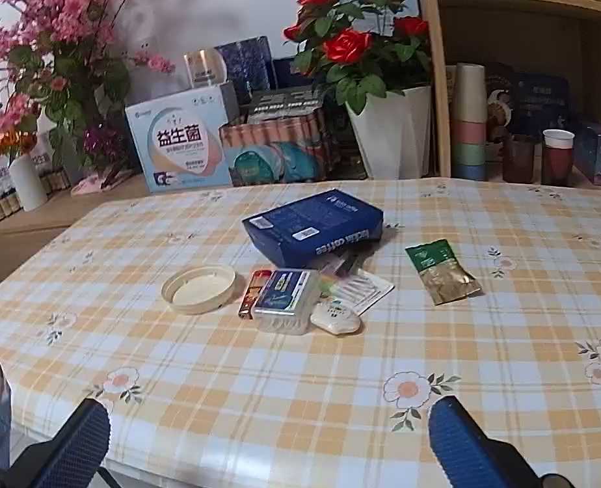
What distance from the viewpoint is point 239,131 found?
2.569 feet

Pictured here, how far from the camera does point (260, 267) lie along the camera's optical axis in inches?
20.04

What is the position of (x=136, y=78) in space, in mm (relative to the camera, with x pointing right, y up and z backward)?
(-520, 557, -1157)

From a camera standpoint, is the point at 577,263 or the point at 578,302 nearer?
the point at 578,302

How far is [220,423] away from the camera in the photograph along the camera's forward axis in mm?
294

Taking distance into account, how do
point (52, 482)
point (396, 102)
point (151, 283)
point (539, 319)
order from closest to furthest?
point (52, 482), point (539, 319), point (151, 283), point (396, 102)

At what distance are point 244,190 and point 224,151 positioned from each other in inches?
4.28

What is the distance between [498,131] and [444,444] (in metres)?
0.878

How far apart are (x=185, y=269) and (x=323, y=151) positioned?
41.0 cm

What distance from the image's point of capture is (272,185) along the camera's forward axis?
2.564 ft

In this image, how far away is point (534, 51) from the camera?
0.791 meters

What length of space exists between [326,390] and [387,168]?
0.535 metres

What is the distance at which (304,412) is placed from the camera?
29.6cm

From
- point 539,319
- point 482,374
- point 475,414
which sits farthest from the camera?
point 539,319

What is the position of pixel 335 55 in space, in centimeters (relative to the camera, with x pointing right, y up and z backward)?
(6.0, 30.7, -60.1)

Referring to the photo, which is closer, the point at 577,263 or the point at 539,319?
the point at 539,319

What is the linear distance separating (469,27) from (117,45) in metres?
1.039

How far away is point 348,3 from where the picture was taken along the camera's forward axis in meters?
0.580

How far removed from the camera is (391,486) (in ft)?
0.757

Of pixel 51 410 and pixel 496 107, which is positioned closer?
pixel 51 410

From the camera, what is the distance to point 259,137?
773 mm

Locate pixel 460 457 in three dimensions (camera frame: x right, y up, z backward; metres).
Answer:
(0.042, -0.052, -0.086)

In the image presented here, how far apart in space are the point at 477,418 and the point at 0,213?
1.594m
